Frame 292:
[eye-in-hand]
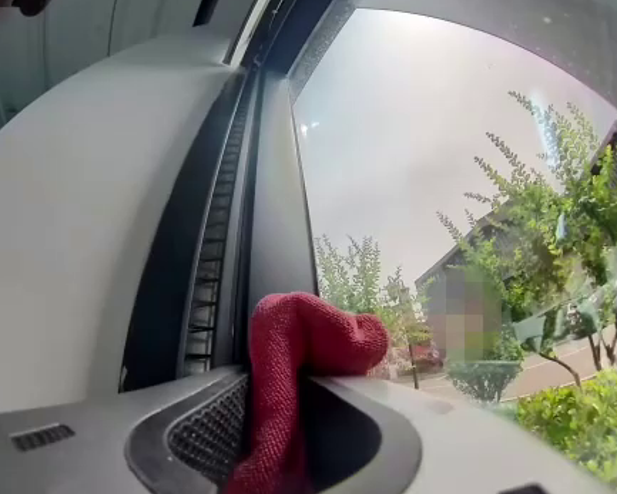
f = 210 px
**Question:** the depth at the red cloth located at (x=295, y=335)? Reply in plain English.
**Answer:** It's roughly 0.094 metres from the lens.

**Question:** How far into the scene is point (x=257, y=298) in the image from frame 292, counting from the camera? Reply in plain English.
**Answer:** About 0.125 metres from the camera.

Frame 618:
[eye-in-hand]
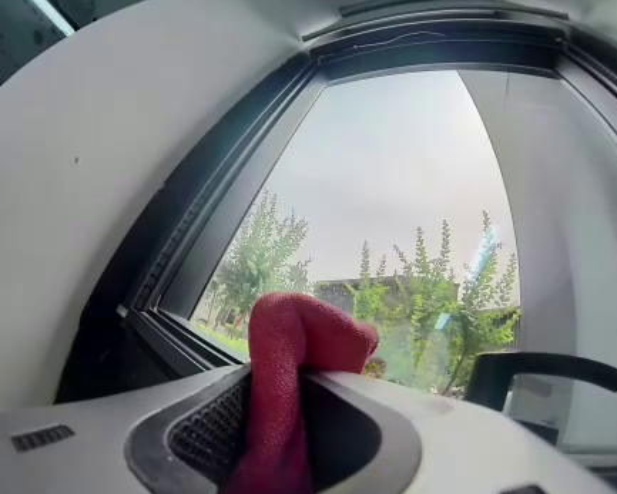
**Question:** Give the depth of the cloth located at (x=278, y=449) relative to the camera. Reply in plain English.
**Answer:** Its depth is about 0.065 metres.

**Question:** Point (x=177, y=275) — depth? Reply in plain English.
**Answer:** It's 0.240 metres away.

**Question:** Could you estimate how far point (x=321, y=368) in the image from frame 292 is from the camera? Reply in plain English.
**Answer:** It's 0.093 metres away.

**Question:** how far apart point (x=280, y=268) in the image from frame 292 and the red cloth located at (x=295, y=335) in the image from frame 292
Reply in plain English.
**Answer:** It comes to 0.061 metres.

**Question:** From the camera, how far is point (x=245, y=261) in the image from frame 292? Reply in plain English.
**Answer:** Looks like 0.134 metres.

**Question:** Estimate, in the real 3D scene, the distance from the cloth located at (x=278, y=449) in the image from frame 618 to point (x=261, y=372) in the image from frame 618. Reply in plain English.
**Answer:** About 0.034 metres, straight-line.

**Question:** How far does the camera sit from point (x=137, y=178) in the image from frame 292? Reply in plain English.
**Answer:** 0.164 metres, roughly.

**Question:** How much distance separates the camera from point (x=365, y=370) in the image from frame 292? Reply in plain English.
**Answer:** Its depth is about 0.090 metres.

